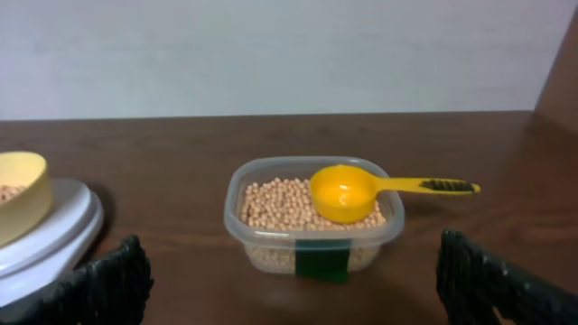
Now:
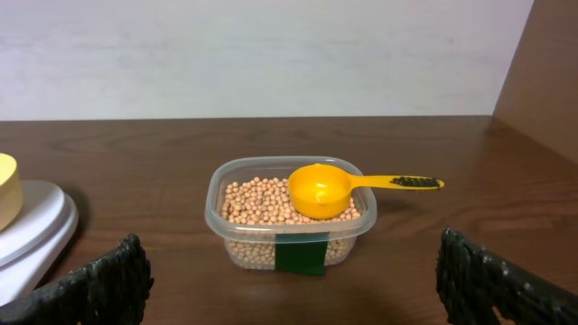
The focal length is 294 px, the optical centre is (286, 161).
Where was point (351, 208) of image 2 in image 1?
[376, 213]
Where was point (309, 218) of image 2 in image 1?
[331, 222]
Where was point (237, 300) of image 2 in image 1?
[256, 305]
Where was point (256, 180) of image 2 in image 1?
[277, 180]
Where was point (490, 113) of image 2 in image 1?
[532, 108]
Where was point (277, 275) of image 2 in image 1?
[298, 281]
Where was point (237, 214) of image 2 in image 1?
[256, 216]
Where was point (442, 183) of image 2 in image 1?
[477, 187]
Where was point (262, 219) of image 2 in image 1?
[282, 222]
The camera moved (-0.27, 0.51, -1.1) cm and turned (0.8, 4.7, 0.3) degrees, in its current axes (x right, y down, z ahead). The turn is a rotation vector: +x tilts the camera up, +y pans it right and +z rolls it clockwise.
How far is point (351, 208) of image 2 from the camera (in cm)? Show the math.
Match in image 1: (376, 213)
Lens distortion: small
Without the rotation = (376, 213) rotated by (-0.8, -4.7, -0.3) degrees = (351, 216)
Disparity in y = 216 - 208 = 8 px, too small to triangulate
Depth ≈ 30.0 cm
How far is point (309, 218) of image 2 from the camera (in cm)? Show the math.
Match in image 1: (331, 222)
Lens distortion: small
Without the rotation = (331, 222) rotated by (-0.8, -4.7, -0.3) degrees = (307, 226)
Disparity in y = 226 - 218 = 8 px, too small to triangulate
Depth ≈ 28.6 cm
